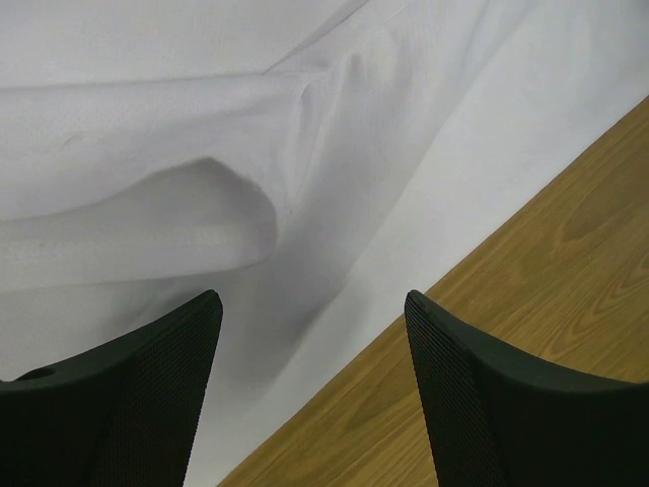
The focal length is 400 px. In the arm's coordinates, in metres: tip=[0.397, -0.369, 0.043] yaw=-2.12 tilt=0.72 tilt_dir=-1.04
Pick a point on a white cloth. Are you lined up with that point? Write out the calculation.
White cloth: at (233, 147)
Spot straight below the gripper: (294, 281)
Error right in the image ≈ -0.022 m
Error up in the image ≈ 0.056 m
Image right, in the arm's axes = (cos(yaw), sin(yaw)) = (cos(-2.12), sin(-2.12)) = (-0.522, -0.853)
Image up, in the arm's axes = (-sin(yaw), cos(yaw)) = (0.853, -0.522)
Move = error right × image right + error up × image up = -0.022 × (-0.522, -0.853) + 0.056 × (0.853, -0.522) = (0.059, -0.010) m
Target = tip + move = (0.397, -0.369) + (0.059, -0.010) = (0.456, -0.379) m
Length of the move = √(0.059² + (-0.010)²) = 0.060 m
Lined up (within 0.02 m)? 0.060 ≥ 0.02, so no
